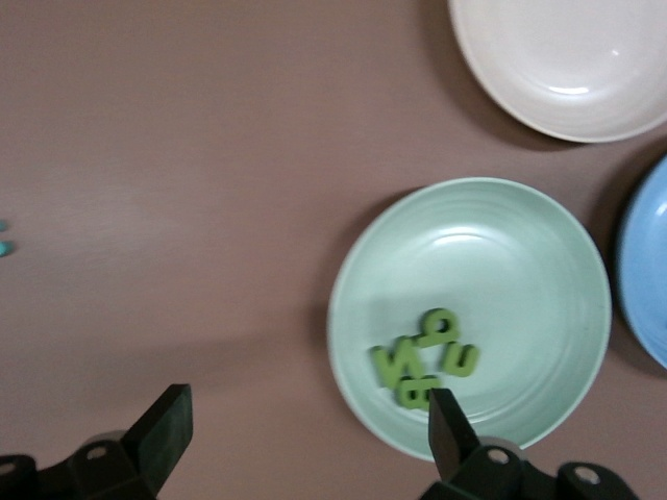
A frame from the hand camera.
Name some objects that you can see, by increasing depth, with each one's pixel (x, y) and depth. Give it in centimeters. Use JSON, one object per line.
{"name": "green letter", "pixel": [404, 359], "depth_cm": 28.3}
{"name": "white plate", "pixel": [588, 71], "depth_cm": 28.6}
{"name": "green letter", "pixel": [439, 326], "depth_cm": 29.0}
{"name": "green letter", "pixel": [412, 394], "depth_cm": 29.3}
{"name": "green letter", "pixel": [459, 360], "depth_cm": 29.4}
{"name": "light green plate", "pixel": [525, 284], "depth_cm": 29.6}
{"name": "blue plate", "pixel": [642, 261], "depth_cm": 29.6}

